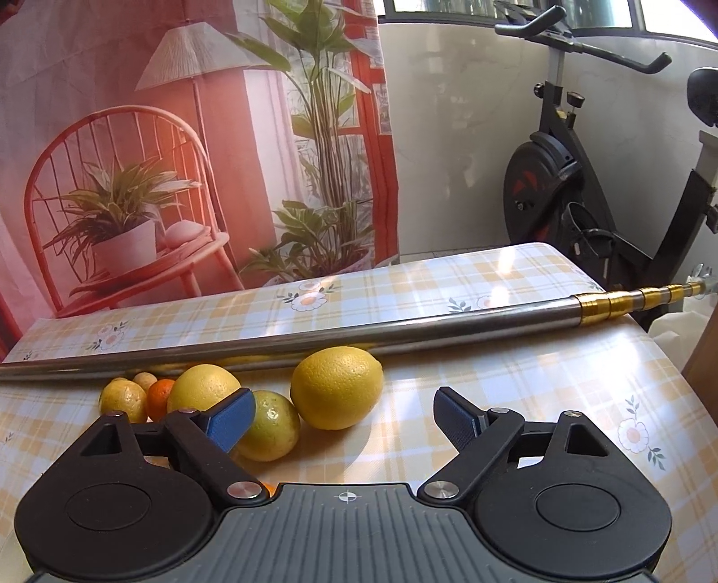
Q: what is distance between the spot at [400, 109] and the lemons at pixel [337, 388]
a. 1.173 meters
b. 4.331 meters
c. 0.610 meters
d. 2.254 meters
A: a. 1.173 meters
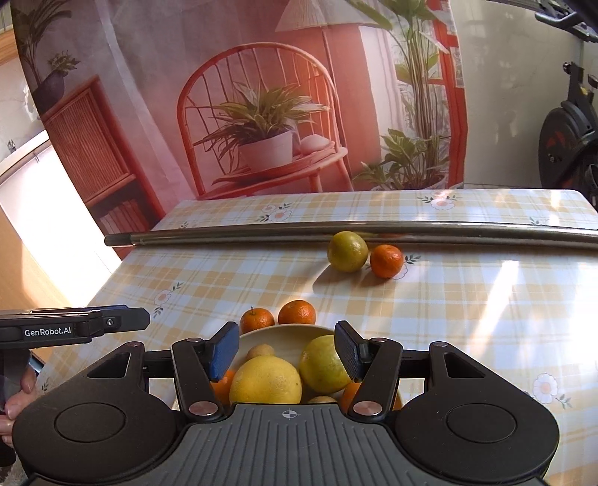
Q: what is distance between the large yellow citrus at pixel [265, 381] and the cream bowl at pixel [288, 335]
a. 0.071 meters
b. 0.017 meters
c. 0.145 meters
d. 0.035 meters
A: a. 0.071 meters
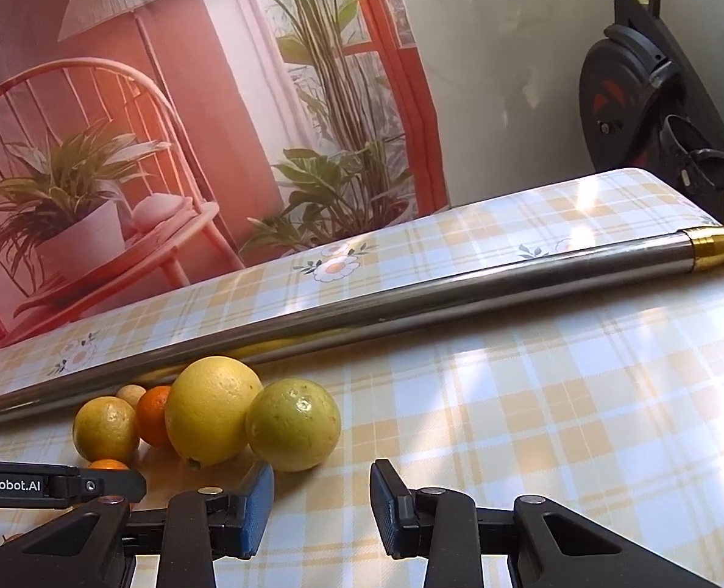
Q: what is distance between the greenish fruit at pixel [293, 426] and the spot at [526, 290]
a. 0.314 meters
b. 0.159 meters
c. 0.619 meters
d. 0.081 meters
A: b. 0.159 meters
